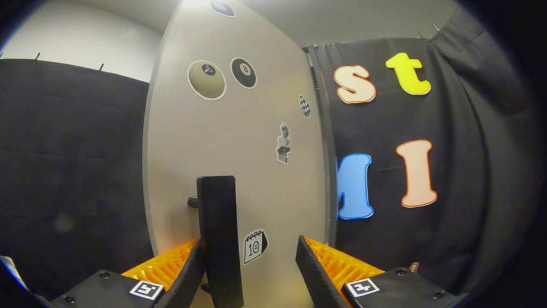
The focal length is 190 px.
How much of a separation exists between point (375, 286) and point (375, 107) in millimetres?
906

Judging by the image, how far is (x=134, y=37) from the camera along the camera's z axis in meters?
1.40

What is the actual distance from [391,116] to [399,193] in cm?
38.7

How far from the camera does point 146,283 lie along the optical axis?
0.06 metres

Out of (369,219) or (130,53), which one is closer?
(369,219)

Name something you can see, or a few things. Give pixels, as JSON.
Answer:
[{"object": "cabinet door", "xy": [231, 139]}, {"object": "billiard-ball sticker", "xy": [243, 72]}, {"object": "calendar sticker", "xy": [254, 246]}]

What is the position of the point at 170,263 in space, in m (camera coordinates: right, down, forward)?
(-0.066, 0.082, 0.095)

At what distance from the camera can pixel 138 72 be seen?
148.4 centimetres

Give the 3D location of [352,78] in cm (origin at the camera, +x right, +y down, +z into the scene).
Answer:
(40.5, -43.8, 86.3)

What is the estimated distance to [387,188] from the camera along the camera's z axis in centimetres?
73.1

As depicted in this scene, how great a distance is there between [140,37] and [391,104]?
8.411ft

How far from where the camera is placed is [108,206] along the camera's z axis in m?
0.71

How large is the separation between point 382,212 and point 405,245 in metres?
0.23

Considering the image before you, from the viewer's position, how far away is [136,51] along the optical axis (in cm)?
144.1

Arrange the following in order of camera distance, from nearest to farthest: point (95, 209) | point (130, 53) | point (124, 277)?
point (124, 277), point (95, 209), point (130, 53)

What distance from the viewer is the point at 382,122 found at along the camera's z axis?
0.77 m

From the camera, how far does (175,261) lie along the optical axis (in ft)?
0.33

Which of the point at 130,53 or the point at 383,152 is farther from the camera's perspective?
the point at 130,53
